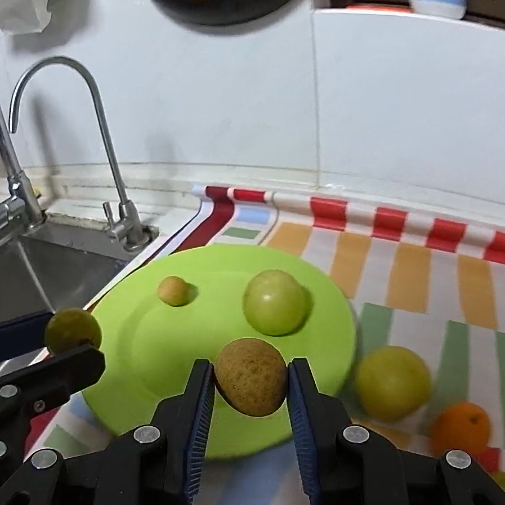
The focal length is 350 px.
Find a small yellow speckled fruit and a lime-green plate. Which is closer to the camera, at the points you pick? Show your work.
Small yellow speckled fruit: at (249, 369), depth ~ 10.9 cm
Lime-green plate: at (152, 341), depth ~ 27.7 cm
Compare the depths: 10.9 < 27.7
Closer: small yellow speckled fruit
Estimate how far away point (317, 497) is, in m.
0.066
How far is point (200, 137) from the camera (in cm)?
41.7
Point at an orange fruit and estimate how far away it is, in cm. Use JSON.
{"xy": [462, 428], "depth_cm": 16.1}
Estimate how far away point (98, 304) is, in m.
0.326
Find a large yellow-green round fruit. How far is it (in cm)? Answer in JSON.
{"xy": [393, 381], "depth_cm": 18.6}
